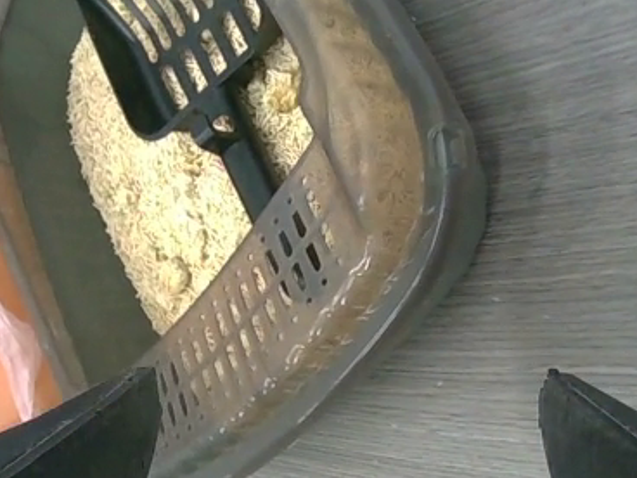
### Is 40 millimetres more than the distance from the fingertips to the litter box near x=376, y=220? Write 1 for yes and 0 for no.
0

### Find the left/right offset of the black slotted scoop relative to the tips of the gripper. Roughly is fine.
The TCP must translate sideways to align with the black slotted scoop, by 93 millimetres left.

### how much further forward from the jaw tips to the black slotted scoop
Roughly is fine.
Looking down the gripper's axis, the fingertips are behind the black slotted scoop by 265 millimetres.

